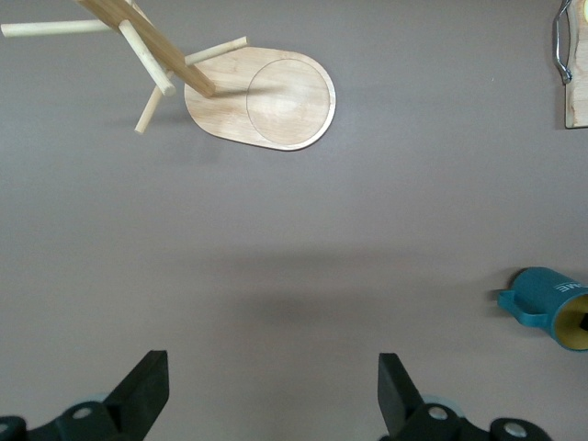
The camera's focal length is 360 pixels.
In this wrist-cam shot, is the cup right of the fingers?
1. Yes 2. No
1

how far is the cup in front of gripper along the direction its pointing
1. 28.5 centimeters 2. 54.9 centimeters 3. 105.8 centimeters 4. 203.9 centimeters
1

